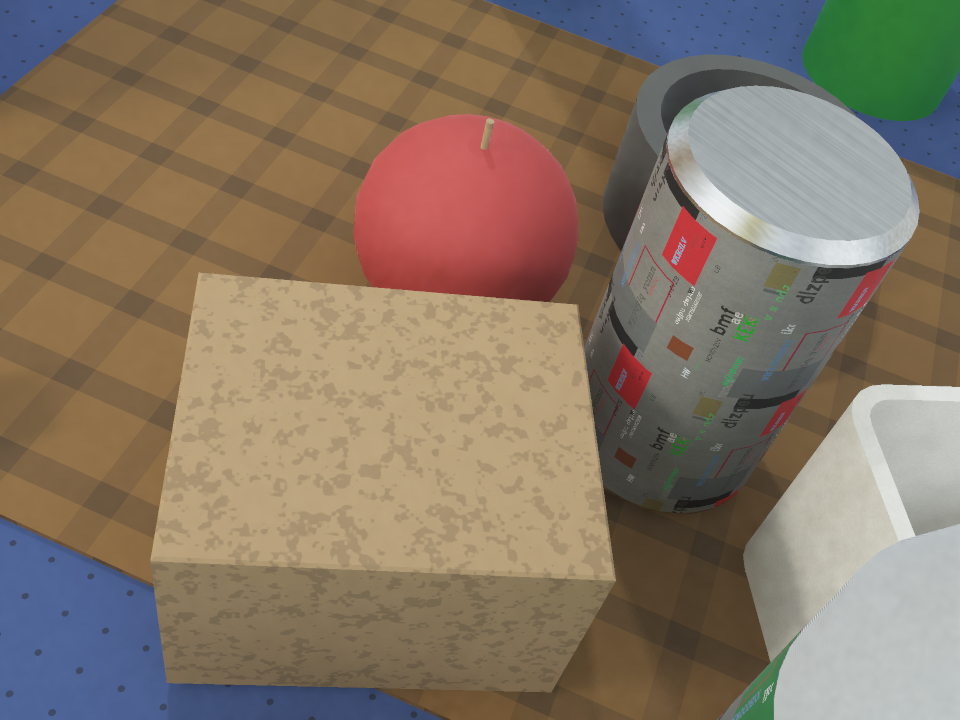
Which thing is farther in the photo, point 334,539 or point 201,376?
point 201,376

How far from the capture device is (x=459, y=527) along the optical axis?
0.802 ft

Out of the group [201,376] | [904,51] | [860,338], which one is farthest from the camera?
[904,51]

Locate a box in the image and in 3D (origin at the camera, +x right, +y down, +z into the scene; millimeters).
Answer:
[379, 491], at (-23, 31, 247)

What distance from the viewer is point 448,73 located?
466 mm

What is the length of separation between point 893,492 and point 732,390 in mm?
48

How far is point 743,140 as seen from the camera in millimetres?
266

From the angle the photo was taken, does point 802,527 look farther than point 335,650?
Yes

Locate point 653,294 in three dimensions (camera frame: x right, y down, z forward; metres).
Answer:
(0.046, -0.017, 0.280)

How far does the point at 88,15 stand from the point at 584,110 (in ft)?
0.709

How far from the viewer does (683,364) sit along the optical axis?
0.284 metres

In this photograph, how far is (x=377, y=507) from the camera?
244 millimetres

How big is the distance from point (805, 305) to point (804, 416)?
127mm

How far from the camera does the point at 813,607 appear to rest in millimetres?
290

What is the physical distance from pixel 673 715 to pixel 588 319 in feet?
0.480

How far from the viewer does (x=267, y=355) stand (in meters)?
0.266

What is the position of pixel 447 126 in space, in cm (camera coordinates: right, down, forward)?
(-1.0, -7.4, 33.6)

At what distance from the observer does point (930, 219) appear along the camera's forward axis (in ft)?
1.510
